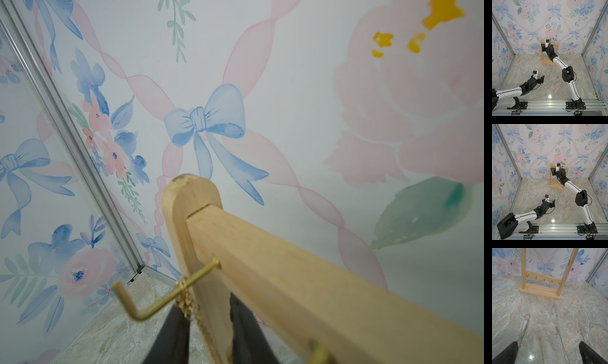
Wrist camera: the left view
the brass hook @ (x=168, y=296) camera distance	6.9 cm
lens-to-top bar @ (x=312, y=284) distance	5.3 cm
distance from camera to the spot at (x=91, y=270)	51.5 cm
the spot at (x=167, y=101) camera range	28.8 cm
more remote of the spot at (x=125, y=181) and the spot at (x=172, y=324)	The spot at (x=125, y=181)
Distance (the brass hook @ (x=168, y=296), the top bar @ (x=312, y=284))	4.8 cm
